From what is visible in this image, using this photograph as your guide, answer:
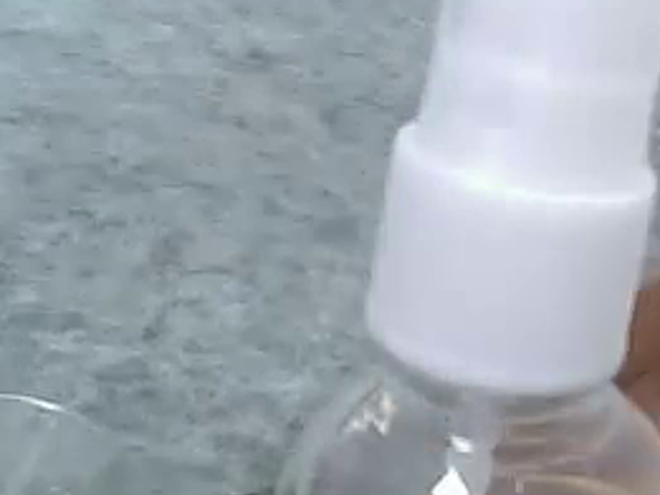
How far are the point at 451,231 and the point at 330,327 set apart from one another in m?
0.205

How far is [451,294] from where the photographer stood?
0.314ft

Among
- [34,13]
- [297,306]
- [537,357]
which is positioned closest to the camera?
[537,357]

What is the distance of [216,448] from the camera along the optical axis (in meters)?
0.265

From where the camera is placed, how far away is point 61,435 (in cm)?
26.1

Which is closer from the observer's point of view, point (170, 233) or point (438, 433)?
point (438, 433)

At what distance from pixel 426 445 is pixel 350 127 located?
0.868 ft

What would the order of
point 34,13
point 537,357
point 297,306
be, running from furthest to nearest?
point 34,13
point 297,306
point 537,357

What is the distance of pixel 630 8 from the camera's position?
90mm

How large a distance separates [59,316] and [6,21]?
12.1cm

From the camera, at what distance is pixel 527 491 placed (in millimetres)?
100

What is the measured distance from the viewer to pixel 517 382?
97 mm

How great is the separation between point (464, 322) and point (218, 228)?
22.5cm

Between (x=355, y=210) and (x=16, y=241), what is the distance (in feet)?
0.299

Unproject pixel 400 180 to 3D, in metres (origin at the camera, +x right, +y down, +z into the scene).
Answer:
(0.006, -0.006, 0.098)

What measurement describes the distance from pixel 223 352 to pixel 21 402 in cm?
4.7

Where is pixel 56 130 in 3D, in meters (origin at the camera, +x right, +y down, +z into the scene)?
(-0.075, -0.032, 0.333)

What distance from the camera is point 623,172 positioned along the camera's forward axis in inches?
3.71

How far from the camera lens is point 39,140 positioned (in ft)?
1.081

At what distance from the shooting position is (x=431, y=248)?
96mm

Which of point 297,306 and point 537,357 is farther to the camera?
point 297,306

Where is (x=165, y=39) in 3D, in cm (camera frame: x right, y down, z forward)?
(-5.1, -6.6, 37.4)
